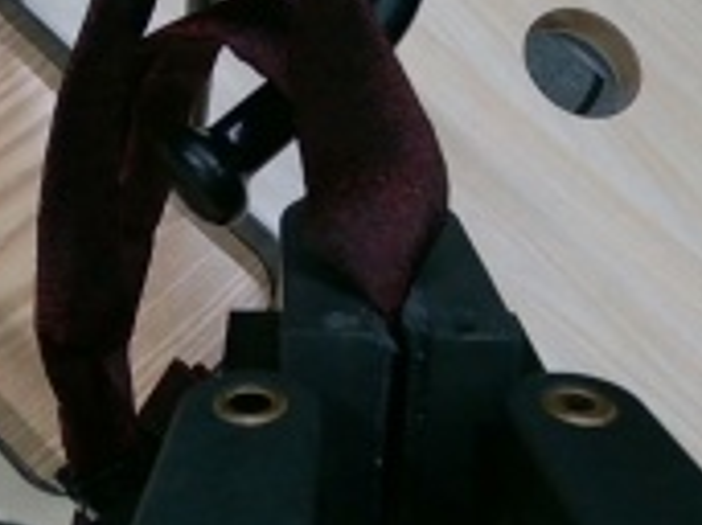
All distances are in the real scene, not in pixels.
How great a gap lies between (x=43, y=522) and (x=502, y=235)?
0.596ft

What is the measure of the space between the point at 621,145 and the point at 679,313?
0.068 meters

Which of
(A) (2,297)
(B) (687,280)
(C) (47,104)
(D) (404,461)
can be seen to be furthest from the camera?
(B) (687,280)

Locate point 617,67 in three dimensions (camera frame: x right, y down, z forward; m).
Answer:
(0.109, -0.081, 0.374)

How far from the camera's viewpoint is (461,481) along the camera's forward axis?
0.270 ft

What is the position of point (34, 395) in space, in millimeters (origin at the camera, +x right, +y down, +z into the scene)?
(-95, 40, 263)

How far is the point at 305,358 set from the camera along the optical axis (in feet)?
0.261

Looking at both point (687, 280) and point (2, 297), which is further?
point (687, 280)

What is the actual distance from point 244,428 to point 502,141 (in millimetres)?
284

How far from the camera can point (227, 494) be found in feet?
0.205

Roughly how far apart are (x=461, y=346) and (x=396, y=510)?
18 millimetres

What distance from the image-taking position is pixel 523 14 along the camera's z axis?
361 mm

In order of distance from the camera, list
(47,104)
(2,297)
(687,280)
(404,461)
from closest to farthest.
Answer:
1. (404,461)
2. (2,297)
3. (47,104)
4. (687,280)

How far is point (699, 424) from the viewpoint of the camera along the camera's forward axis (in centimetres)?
32.3

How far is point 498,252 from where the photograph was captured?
32.5cm

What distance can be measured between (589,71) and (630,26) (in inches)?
0.97

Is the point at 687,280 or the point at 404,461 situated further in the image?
the point at 687,280

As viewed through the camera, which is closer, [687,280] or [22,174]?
[22,174]

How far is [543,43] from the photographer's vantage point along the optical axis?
371mm

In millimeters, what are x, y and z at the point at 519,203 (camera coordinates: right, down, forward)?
(61, -22, 333)

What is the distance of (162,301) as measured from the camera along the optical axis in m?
0.281

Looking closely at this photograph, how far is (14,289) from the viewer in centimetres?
27.1

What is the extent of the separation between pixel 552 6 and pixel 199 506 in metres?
0.340
